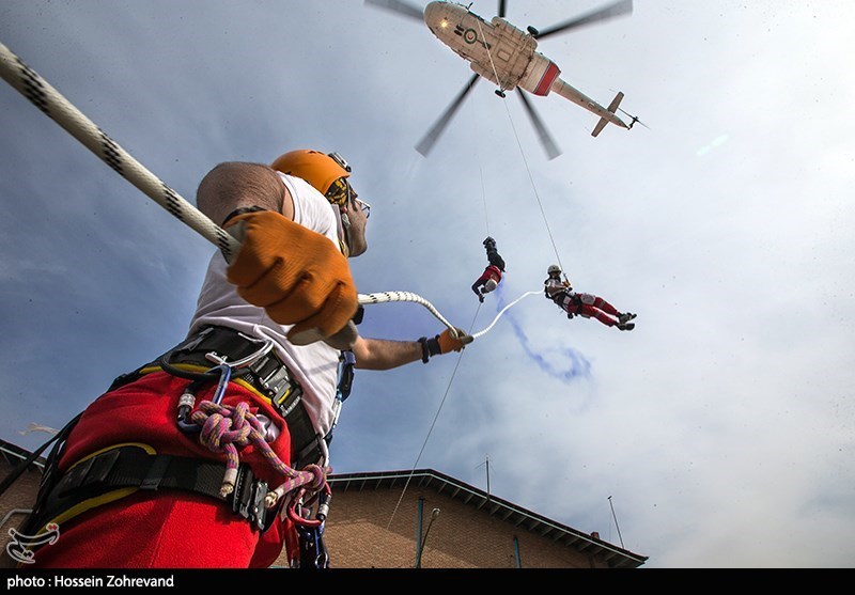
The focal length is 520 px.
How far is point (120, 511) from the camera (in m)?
0.767
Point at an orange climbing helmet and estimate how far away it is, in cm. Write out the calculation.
Position in the image: (317, 171)
Endpoints: (280, 155), (346, 184)
Size in the image = √((346 − 280)² + (184 − 155)²) = 72 px
Actual size ≈ 21.2 cm
Distance = focal length × actual size / size in the image = 520 × 21.2 / 72 = 153.1 cm
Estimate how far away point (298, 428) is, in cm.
108.3
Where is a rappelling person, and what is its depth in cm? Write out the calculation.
Position in the image: (231, 393)
Endpoints: (128, 566), (350, 169)
Size in the image = √((350 − 128)² + (566 − 169)²) = 455 px
Actual size ≈ 77.4 cm
Distance = focal length × actual size / size in the image = 520 × 77.4 / 455 = 88.5 cm
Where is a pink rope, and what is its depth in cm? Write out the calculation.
Position in the image: (243, 435)
Endpoints: (193, 411), (319, 490)
Size in the image = √((319 − 193)² + (490 − 411)²) = 149 px
Actual size ≈ 25.0 cm
Distance = focal length × actual size / size in the image = 520 × 25.0 / 149 = 87.2 cm
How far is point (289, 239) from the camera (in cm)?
80.7
